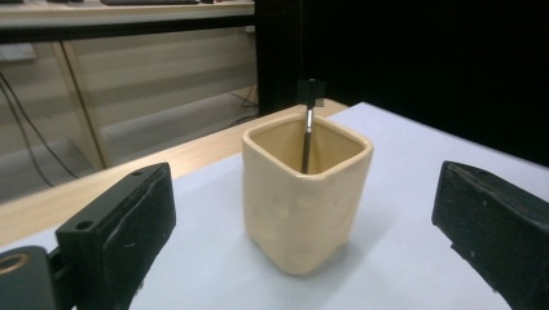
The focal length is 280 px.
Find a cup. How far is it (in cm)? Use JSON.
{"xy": [304, 194], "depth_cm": 18.2}
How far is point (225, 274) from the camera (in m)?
0.235
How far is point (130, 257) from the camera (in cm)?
6.8
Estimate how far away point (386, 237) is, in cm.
27.9
